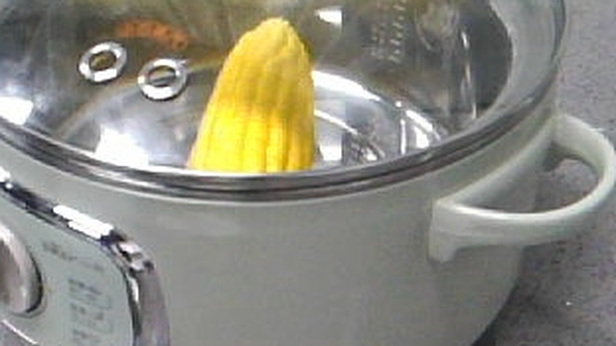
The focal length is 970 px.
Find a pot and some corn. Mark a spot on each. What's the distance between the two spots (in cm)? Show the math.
Pot: pixel (224, 299), depth ≈ 32.1 cm
Corn: pixel (259, 115), depth ≈ 39.5 cm
Offset in the image plane ≈ 7.5 cm
Depth offset = 39.5 - 32.1 = 7.4 cm
Straight-line distance = sqrt(offset in the image plane^2 + depth offset^2) = sqrt(7.5^2 + 7.4^2) = 10.5 cm
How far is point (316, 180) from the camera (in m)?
0.29
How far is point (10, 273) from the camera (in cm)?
33.9
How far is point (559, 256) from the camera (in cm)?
47.4
